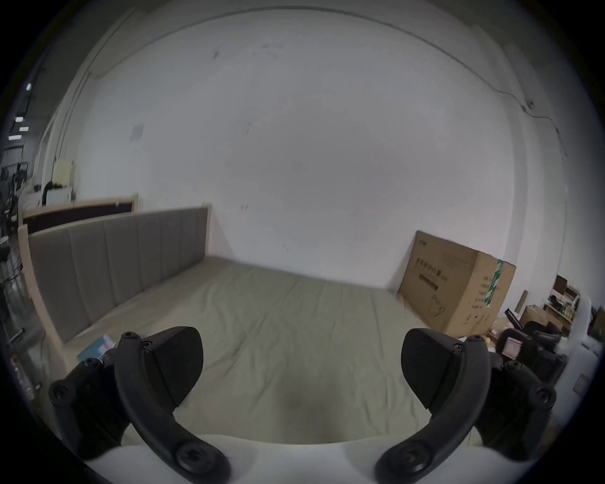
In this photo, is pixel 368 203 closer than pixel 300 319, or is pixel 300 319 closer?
pixel 300 319

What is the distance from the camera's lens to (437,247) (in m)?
0.902

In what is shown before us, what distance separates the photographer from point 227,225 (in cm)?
119.2

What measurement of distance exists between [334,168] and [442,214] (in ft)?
2.992

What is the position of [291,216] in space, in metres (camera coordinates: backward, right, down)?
(-1.166, -0.075, -0.176)

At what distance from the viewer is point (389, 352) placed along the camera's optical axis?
573 mm

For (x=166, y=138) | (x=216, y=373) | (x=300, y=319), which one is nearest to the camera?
(x=216, y=373)

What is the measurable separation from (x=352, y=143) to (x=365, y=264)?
2.767 ft

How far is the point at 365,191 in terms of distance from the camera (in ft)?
3.650

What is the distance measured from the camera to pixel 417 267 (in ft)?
3.533

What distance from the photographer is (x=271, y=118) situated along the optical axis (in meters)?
1.035

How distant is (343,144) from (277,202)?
0.593 meters

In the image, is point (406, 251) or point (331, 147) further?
point (406, 251)

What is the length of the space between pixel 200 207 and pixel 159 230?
0.396 m

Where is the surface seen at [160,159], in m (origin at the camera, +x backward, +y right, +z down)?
(-1.097, -1.208, -0.707)

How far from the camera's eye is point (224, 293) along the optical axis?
784 millimetres

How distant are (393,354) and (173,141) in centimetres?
198.5

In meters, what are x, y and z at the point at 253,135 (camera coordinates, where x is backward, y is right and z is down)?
(-1.062, -0.337, -0.740)

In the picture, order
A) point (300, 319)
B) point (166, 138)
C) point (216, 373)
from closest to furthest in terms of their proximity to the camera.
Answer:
1. point (216, 373)
2. point (300, 319)
3. point (166, 138)

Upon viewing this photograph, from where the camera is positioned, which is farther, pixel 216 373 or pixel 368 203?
pixel 368 203

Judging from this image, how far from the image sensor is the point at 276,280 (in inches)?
41.59

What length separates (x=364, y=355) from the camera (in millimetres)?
550

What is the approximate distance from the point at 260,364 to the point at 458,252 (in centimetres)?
103.1
